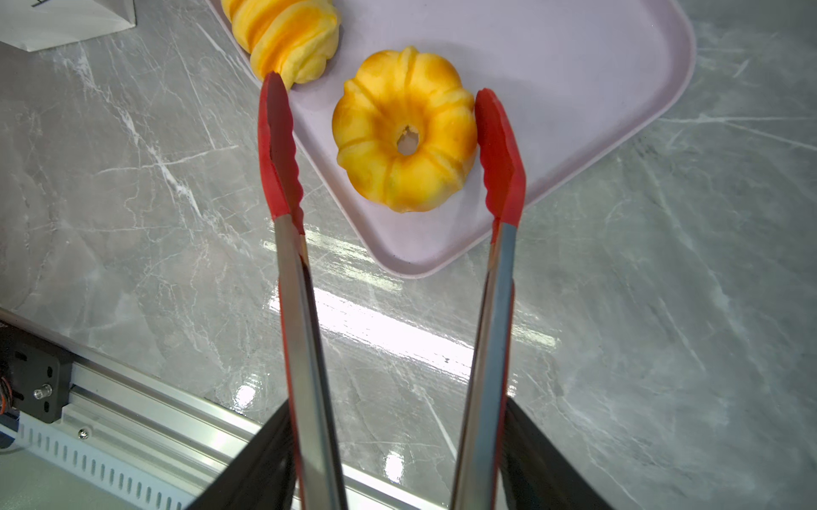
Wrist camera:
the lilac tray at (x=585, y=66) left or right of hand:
Right
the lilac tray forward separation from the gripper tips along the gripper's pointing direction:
5.6 inches
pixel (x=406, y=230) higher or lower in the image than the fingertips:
Higher
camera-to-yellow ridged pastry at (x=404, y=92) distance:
6.1 inches
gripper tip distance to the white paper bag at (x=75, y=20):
13.8 inches
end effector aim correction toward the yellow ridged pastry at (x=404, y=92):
Right by 0.0 inches, up by 3.5 inches
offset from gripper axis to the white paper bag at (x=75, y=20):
Left by 9.8 inches, up by 5.4 inches
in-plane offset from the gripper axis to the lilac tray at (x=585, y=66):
Right by 4.5 inches, up by 4.1 inches
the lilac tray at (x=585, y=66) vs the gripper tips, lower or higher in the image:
Higher
